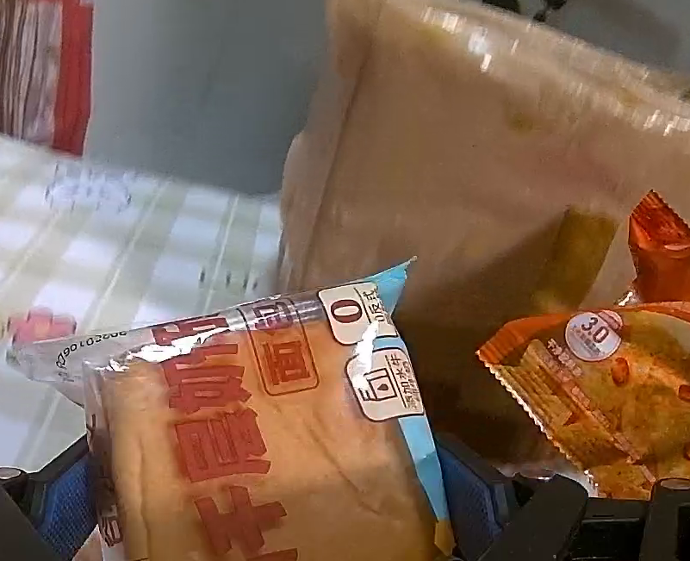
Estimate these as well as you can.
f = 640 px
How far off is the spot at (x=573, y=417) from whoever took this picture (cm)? 19.8cm
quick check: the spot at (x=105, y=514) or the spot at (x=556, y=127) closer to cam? the spot at (x=105, y=514)
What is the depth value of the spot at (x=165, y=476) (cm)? 11.1cm
